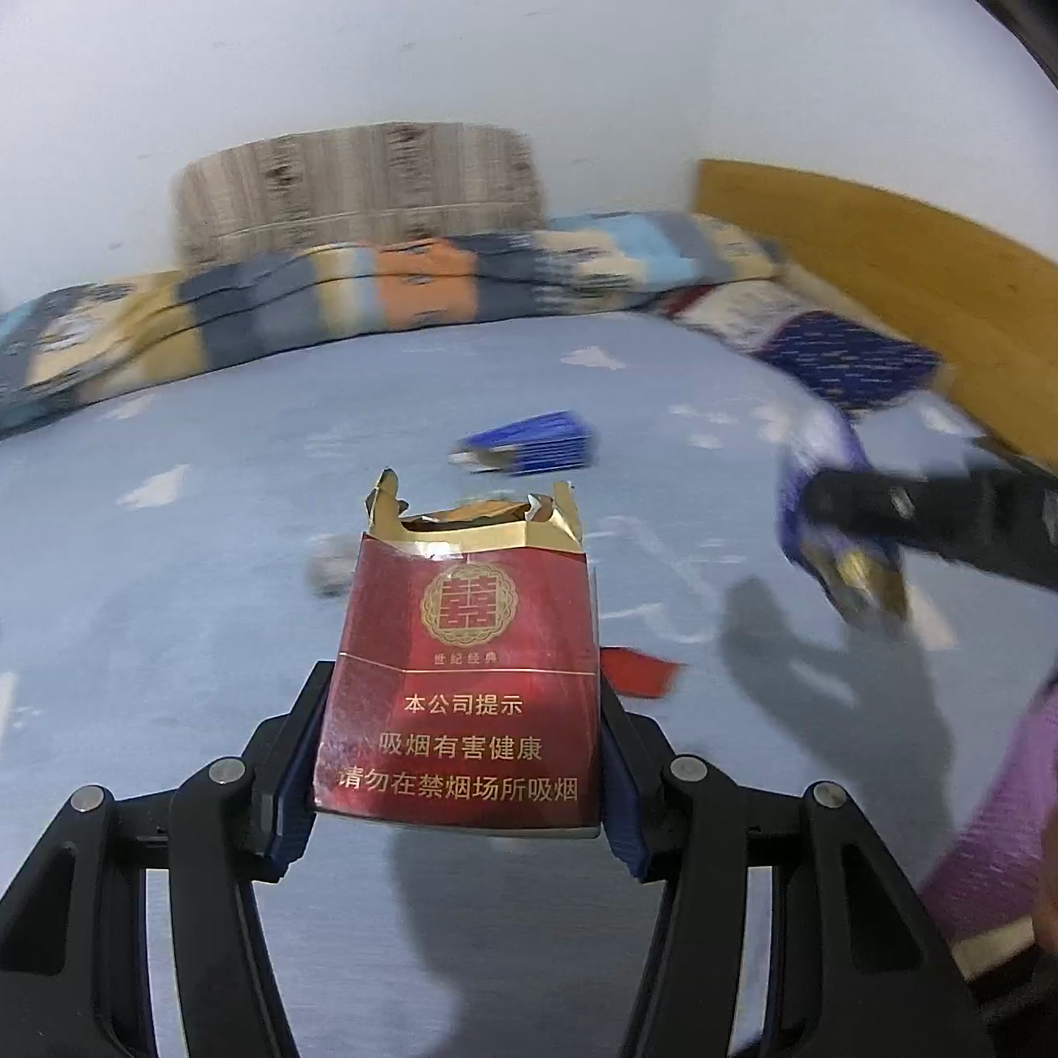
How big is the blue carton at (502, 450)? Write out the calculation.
Real size: about 12.2 cm
Opposite edges: (453, 459), (592, 435)
Size in the image = sqrt((592 - 453)^2 + (459 - 435)^2) = 141 px
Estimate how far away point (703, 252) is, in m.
0.790
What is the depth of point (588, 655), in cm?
9.3
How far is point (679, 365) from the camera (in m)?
0.656
